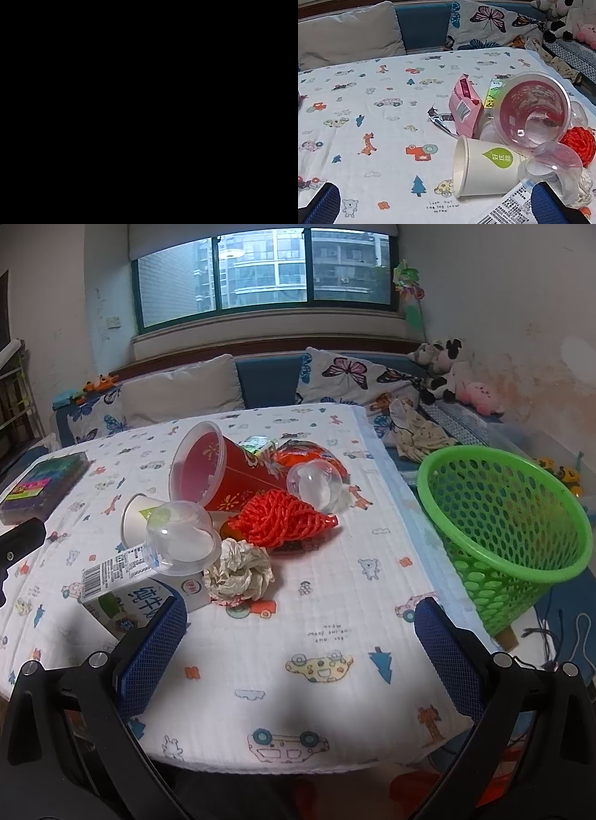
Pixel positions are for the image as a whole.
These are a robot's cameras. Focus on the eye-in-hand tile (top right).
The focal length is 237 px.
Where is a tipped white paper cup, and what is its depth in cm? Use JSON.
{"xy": [482, 172], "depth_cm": 22.7}
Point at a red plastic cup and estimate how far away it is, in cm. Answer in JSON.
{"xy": [534, 112], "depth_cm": 26.5}
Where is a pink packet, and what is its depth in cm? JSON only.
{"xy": [465, 106], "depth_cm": 32.5}
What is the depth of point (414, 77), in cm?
53.3
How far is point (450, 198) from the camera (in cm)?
26.6
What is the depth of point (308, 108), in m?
0.452
